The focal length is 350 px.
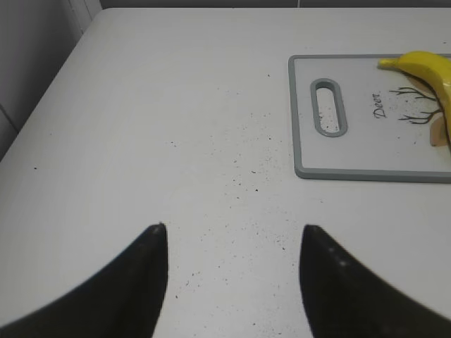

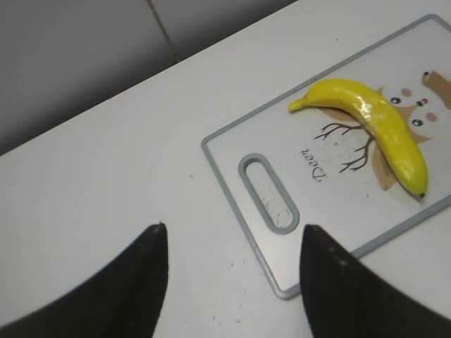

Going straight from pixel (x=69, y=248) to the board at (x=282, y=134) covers 32.1 cm.
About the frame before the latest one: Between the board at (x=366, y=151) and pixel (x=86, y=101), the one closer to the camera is the board at (x=366, y=151).
